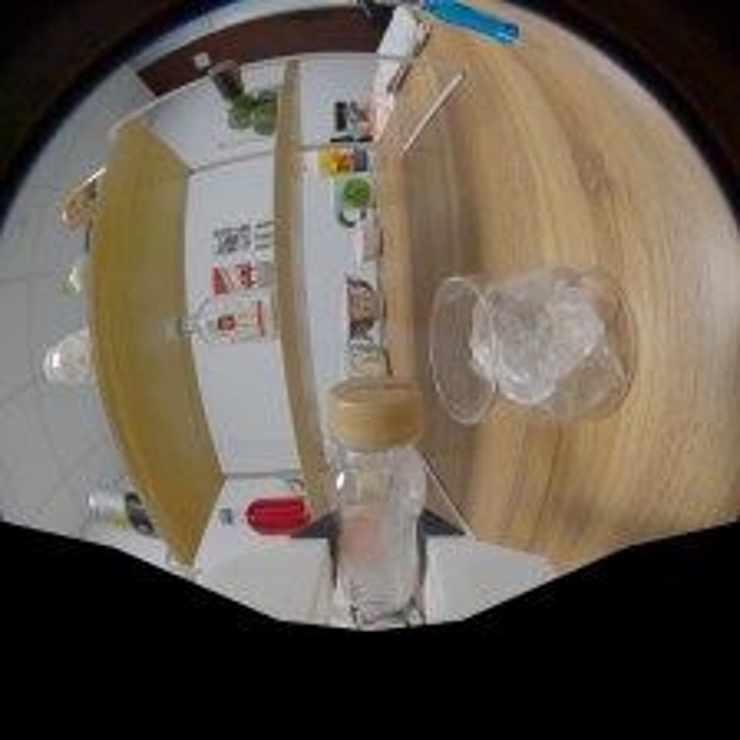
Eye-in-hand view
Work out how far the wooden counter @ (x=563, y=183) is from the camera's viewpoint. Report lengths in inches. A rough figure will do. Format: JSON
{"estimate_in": 4}
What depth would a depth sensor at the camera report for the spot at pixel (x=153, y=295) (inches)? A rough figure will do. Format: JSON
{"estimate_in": 9}
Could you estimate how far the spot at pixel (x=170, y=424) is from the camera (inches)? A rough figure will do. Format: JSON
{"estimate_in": 10}
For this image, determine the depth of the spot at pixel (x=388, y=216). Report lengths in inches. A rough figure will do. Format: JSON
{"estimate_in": 19}
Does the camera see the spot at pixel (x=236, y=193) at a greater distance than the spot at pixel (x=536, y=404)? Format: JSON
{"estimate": true}
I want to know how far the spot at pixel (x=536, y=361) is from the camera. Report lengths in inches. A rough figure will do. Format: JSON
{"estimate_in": 4}
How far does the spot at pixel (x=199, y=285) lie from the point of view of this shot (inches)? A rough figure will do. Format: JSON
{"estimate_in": 69}
